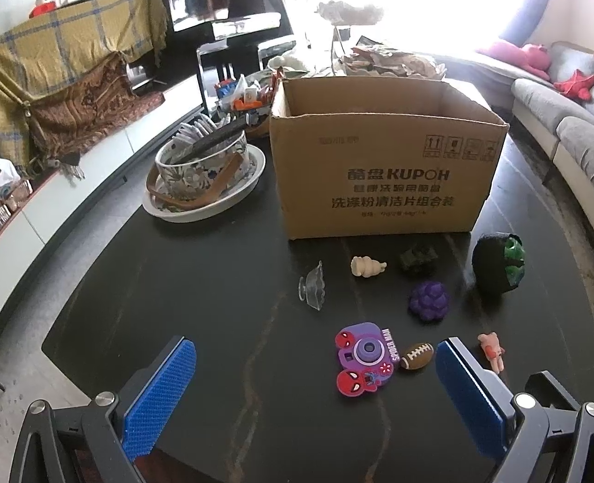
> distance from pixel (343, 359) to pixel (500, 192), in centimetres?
Estimated: 37.6 centimetres.
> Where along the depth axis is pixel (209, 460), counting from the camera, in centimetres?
The camera is 17.4 centimetres from pixel (209, 460).
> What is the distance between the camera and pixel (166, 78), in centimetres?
154.1 centimetres or so.
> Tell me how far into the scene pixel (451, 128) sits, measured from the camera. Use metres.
Its depth is about 0.218 metres.
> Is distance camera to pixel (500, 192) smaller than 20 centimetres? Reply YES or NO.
NO
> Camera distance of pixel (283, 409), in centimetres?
Depth: 20.4 centimetres.
